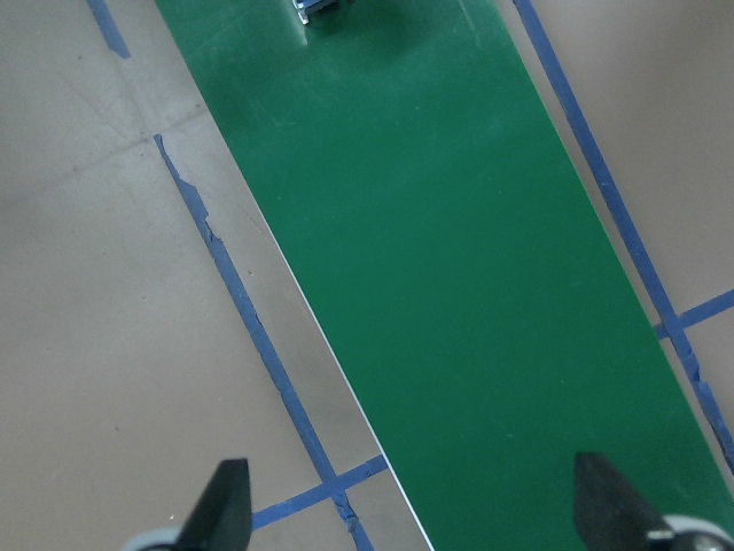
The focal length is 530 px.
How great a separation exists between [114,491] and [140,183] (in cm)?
20.2

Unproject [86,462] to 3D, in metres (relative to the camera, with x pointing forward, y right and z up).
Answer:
(0.349, -0.186, -0.122)

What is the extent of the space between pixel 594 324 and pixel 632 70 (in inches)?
6.83

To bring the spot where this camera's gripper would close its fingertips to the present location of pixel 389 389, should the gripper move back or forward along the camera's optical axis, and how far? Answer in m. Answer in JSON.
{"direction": "forward", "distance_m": 0.110}

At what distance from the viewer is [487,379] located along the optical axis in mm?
270

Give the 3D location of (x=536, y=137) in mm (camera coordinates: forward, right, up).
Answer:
(265, 83, 69)

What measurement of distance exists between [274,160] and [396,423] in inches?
5.74

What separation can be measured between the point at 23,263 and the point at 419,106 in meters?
0.27

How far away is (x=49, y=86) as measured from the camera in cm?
33.9

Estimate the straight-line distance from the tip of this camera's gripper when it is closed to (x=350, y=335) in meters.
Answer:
0.12

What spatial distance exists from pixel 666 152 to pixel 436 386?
21.3 centimetres

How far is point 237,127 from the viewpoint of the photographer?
26.6cm

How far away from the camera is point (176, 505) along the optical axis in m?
0.35

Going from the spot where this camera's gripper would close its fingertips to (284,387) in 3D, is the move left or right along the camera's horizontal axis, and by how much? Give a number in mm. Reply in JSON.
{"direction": "left", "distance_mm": 66}

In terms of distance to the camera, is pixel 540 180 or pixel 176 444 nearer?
pixel 540 180

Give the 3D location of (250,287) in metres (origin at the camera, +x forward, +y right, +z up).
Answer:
(0.342, -0.076, -0.008)

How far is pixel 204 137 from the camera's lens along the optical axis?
0.34m

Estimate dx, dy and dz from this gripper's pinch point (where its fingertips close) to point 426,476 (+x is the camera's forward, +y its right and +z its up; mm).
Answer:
(111, 17, -45)

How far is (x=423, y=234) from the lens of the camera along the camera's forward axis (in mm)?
268

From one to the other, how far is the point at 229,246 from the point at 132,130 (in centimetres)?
9.6

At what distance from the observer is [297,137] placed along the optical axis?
266 millimetres

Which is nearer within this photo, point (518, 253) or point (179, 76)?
point (518, 253)

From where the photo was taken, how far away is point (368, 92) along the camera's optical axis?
0.872 feet

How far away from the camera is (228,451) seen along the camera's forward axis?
1.139 ft

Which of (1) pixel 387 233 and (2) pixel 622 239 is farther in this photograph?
(2) pixel 622 239
